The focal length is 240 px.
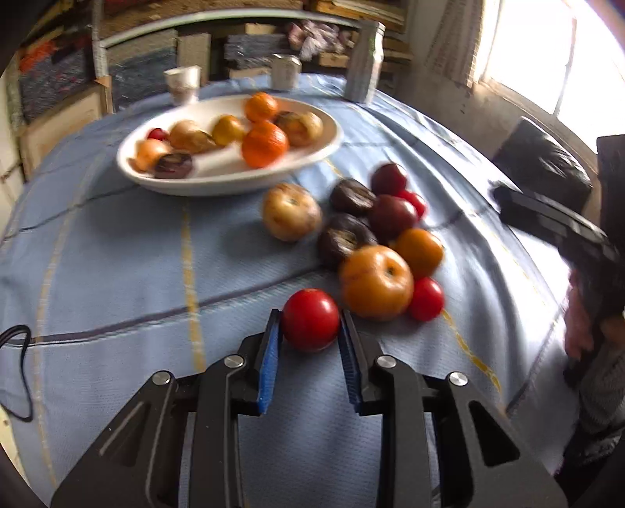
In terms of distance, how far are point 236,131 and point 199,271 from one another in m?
0.17

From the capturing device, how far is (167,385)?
0.191 ft

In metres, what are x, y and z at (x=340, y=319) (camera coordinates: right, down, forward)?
(0.015, 0.030, 0.113)

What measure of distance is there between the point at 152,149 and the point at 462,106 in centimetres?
162.8

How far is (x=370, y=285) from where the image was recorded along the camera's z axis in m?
0.12

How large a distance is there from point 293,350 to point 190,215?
0.14 m

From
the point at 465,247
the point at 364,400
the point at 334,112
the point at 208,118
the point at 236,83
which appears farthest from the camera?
the point at 236,83

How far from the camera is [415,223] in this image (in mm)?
173

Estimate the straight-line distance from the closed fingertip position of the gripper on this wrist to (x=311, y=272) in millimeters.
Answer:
40

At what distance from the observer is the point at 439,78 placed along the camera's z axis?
41.70 inches

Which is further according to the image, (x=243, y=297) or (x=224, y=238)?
(x=224, y=238)

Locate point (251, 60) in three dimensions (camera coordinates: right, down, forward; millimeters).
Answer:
(-307, -1060, 940)

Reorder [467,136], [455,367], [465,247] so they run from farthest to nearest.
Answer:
[467,136], [465,247], [455,367]

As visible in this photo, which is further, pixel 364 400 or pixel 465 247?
pixel 465 247

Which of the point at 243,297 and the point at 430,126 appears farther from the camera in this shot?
the point at 430,126

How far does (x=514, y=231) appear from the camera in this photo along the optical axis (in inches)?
8.99

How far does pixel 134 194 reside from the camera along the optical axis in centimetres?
19.5

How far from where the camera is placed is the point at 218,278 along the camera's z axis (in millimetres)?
151

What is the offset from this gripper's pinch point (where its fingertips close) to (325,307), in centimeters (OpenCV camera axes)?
(0.8, -1.2, -2.3)

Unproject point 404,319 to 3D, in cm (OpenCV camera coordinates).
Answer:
(6.2, 4.0, 14.3)

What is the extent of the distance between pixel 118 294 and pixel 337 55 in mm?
1471

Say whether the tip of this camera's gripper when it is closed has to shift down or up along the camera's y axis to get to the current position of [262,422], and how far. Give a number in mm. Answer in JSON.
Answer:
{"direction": "down", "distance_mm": 48}

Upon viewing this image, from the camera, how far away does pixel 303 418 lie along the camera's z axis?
0.335ft

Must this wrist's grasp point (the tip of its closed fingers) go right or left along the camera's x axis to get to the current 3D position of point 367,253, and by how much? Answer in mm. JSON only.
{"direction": "right", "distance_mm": 33}

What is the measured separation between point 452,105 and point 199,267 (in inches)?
66.24

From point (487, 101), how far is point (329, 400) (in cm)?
161.3

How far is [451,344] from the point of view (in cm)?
13.1
